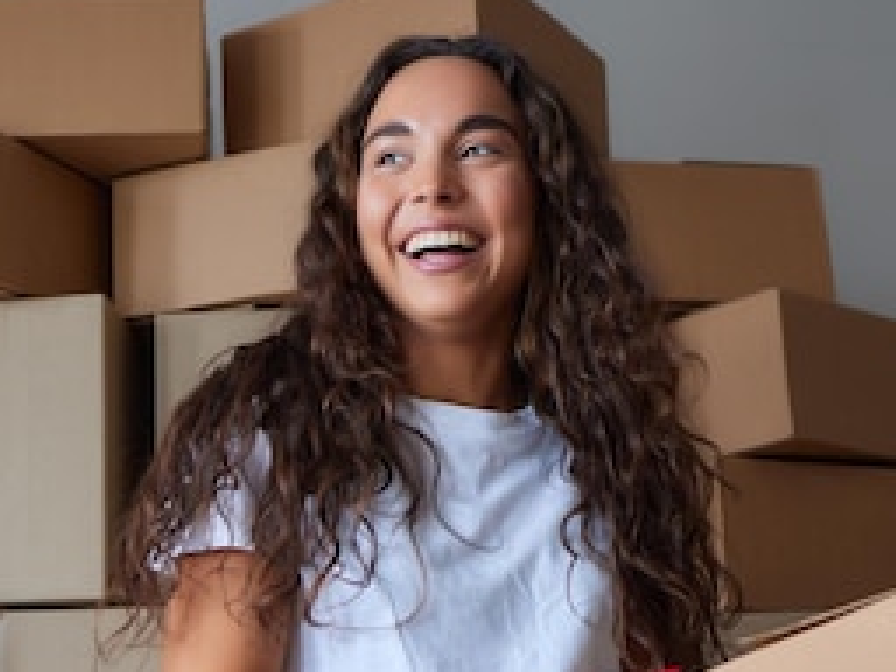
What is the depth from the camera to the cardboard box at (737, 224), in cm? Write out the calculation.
Opposite edges: (631, 232), (827, 232)
Actual size parallel to the image plane ≈ 19.1 cm
Size in the image = 827 - 631 = 196 px
Focal length ≈ 2140 px
Depth = focal length * actual size / size in the image = 2140 * 19.1 / 196 = 208.5 cm
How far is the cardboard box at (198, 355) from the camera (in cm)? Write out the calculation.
Opposite edges: (154, 431), (287, 310)
Actual size parallel to the image plane ≈ 16.8 cm
Size in the image = sqrt((287 - 154)^2 + (431 - 310)^2) = 180 px
Depth = focal length * actual size / size in the image = 2140 * 16.8 / 180 = 199.7 cm
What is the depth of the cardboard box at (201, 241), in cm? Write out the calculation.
Opposite edges: (113, 220), (305, 220)
Actual size parallel to the image plane ≈ 18.4 cm
Size in the image = 305 - 113 = 192 px
Depth = focal length * actual size / size in the image = 2140 * 18.4 / 192 = 205.1 cm
